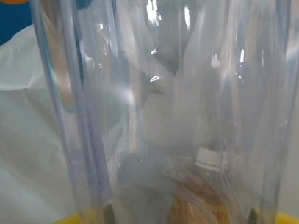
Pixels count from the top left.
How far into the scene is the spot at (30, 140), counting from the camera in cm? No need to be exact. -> The camera sees the spot at (30, 140) at a depth of 20 centimetres.
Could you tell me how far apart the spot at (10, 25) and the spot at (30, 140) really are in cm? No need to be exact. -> The distance from the spot at (10, 25) to the spot at (30, 140) is 18 centimetres.
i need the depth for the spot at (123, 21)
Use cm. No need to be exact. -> Seen from the camera, the spot at (123, 21) lies at a depth of 18 centimetres.
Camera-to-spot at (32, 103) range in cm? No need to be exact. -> Measured from the camera, the spot at (32, 103) is 20 centimetres away.
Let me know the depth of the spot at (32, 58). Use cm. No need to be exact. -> The depth of the spot at (32, 58) is 18 centimetres.
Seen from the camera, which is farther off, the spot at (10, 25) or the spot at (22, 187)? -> Of the spot at (10, 25) and the spot at (22, 187), the camera is farther from the spot at (10, 25).
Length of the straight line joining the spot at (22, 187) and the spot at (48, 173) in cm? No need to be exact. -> The 3D distance between the spot at (22, 187) and the spot at (48, 173) comes to 2 centimetres.
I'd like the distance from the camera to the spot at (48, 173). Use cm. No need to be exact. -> Looking through the camera, the spot at (48, 173) is about 22 centimetres away.
